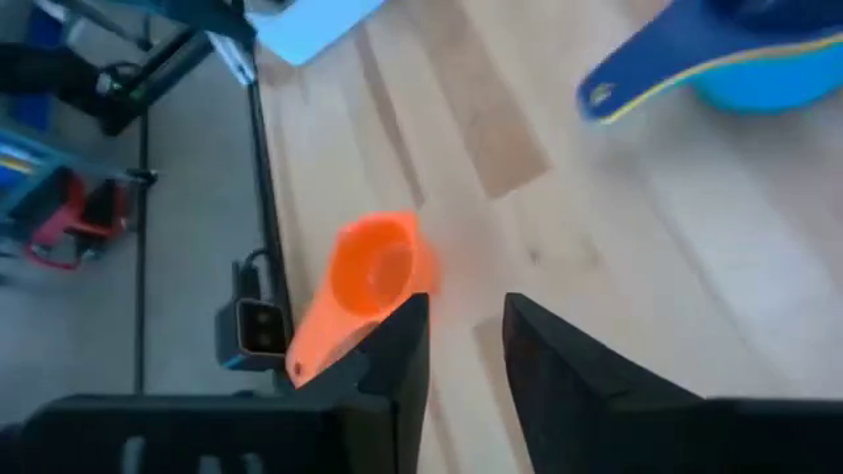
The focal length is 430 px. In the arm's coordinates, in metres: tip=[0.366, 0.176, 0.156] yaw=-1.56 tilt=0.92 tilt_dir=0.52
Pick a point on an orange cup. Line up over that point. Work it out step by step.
Orange cup: pixel (382, 267)
Going straight down, the gripper lands at: (602, 371)
Gap right in the picture ~ -0.135 m
Gap up in the picture ~ 0.078 m
Picture right, in the arm's axes = (cos(yaw), sin(yaw)) = (cos(-1.56), sin(-1.56)) = (0.011, -1.000)
Picture up, in the arm's axes = (-sin(yaw), cos(yaw)) = (1.000, 0.011)
Move = gap right * picture right + gap up * picture up = -0.135 * (0.011, -1.000) + 0.078 * (1.000, 0.011) = (0.077, 0.136) m
New position = tip + move = (0.366, 0.176) + (0.077, 0.136) = (0.443, 0.312) m
Length of the move = sqrt(0.077**2 + 0.136**2) = 0.156 m
Lined up before moving (within 0.02 m)? 0.156 >= 0.02, so no
